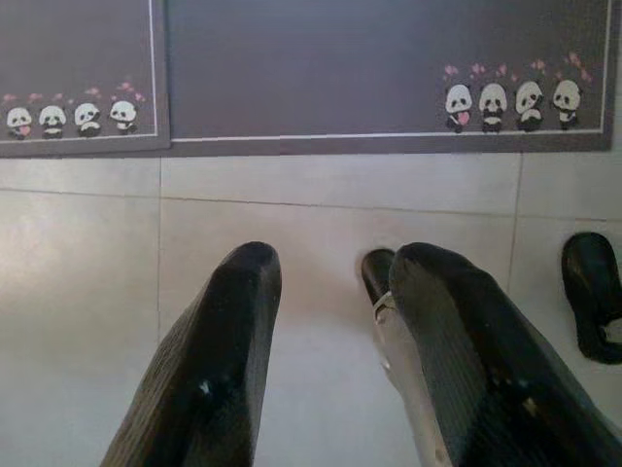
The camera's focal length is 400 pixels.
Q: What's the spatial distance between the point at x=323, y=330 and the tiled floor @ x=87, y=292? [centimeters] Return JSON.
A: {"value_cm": 43.2}
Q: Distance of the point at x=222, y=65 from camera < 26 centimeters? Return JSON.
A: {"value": false}
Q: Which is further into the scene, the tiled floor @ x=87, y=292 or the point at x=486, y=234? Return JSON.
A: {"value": "tiled floor @ x=87, y=292"}
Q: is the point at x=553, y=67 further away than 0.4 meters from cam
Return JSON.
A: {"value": true}
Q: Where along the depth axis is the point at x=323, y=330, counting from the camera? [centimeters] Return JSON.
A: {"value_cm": 65.4}
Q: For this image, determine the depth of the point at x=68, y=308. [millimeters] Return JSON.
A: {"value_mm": 718}
